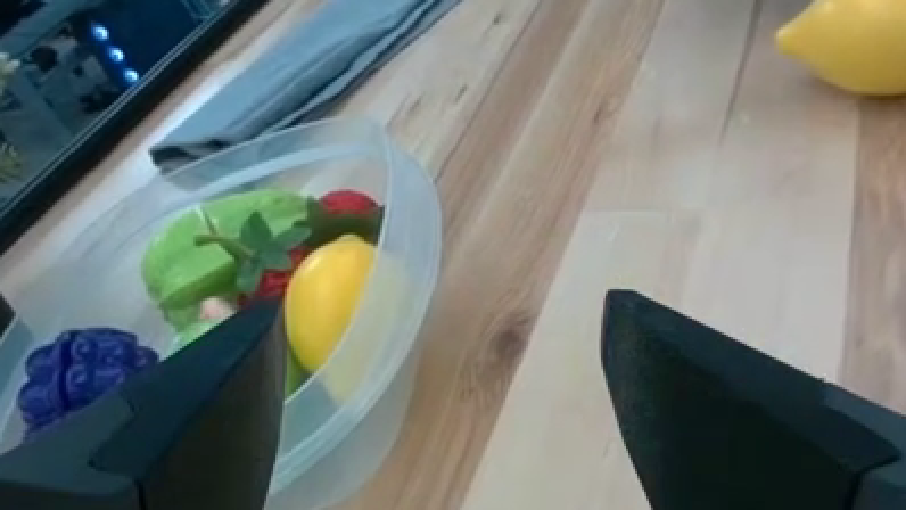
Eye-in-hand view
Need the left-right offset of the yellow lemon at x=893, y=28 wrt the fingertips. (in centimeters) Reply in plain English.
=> For the fingers to line up with the yellow lemon at x=893, y=28, the hand should shift 16 cm right.
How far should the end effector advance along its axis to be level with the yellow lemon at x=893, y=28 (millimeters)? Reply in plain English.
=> The remaining forward travel before the fingers are even with the yellow lemon at x=893, y=28 is 149 mm.
